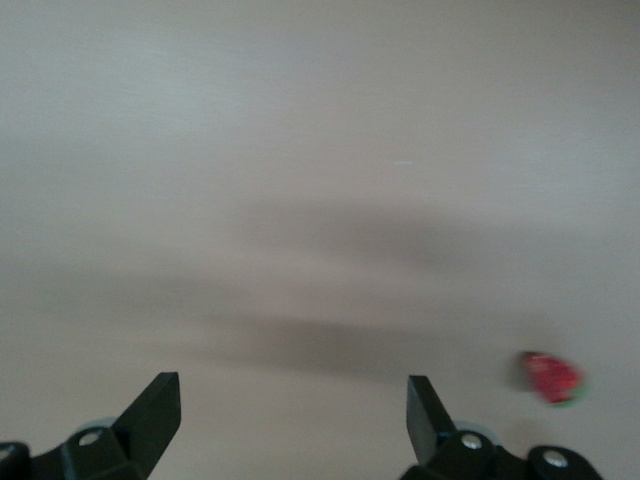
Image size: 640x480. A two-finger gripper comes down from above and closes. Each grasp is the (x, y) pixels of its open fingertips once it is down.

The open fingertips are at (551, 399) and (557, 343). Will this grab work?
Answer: Yes

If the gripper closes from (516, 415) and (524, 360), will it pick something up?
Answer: No

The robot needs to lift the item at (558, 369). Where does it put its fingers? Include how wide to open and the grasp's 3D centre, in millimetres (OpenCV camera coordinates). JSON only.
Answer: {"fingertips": [[514, 389], [578, 353]], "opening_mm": 50, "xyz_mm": [156, 91, 267]}

